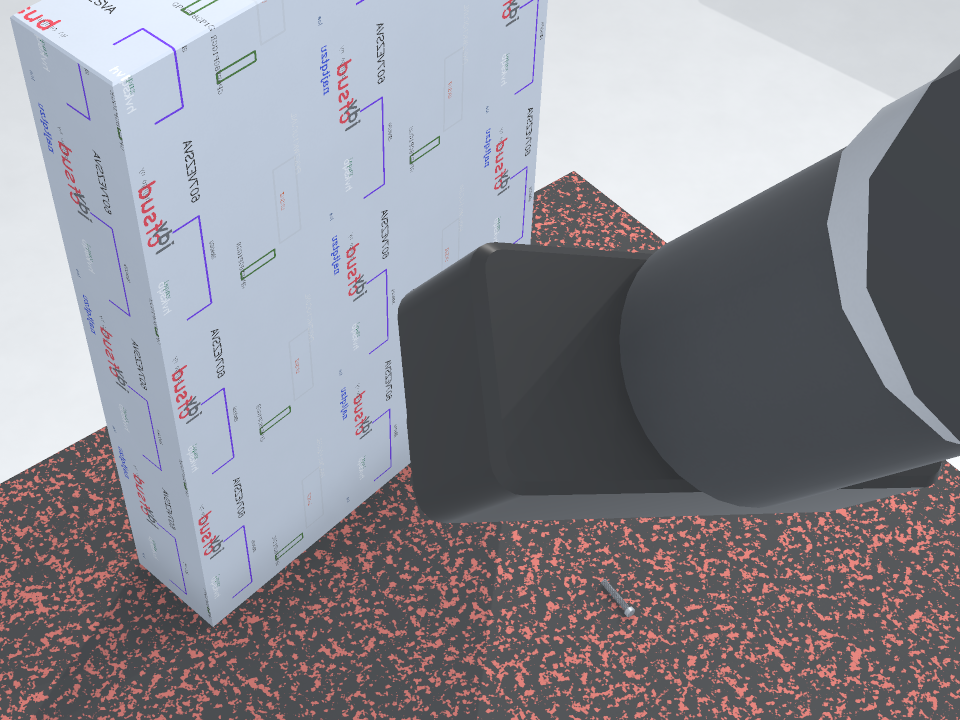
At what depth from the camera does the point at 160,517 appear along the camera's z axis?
0.641 m

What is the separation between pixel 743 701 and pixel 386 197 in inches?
10.37

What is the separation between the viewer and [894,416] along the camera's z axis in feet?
0.993

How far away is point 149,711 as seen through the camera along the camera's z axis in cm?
64.6

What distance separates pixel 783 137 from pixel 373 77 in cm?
158.8

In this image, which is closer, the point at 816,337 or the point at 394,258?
the point at 816,337

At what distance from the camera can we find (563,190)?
874 millimetres

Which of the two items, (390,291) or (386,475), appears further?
(386,475)

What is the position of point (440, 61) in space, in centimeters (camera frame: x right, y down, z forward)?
(-1.5, -11.2, 57.9)

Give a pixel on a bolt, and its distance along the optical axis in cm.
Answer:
(618, 598), 68.6 cm

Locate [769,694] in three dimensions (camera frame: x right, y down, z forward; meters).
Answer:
(0.124, 0.144, 0.660)

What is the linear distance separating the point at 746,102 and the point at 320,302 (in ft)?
5.257

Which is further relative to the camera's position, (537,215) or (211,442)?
(537,215)

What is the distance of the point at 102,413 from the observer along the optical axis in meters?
1.708

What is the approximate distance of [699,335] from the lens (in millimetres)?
334

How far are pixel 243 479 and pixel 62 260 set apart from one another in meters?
1.317

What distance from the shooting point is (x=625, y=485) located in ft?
1.166

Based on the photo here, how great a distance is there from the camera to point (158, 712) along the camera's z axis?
2.119ft
